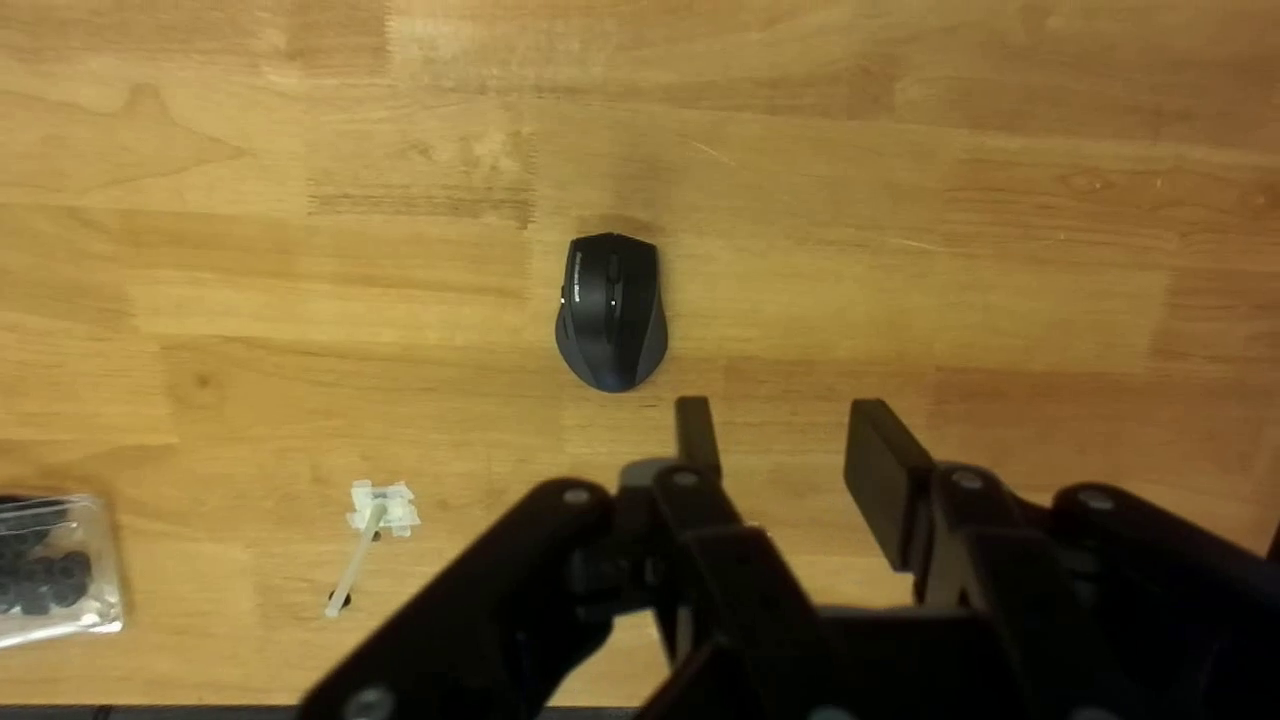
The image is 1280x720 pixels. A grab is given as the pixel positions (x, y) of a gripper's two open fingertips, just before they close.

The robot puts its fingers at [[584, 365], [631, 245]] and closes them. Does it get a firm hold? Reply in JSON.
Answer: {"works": false, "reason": "too_narrow"}

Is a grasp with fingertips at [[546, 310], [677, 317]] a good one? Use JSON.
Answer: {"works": true}

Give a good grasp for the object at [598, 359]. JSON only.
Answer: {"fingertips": [[545, 301], [681, 316]]}

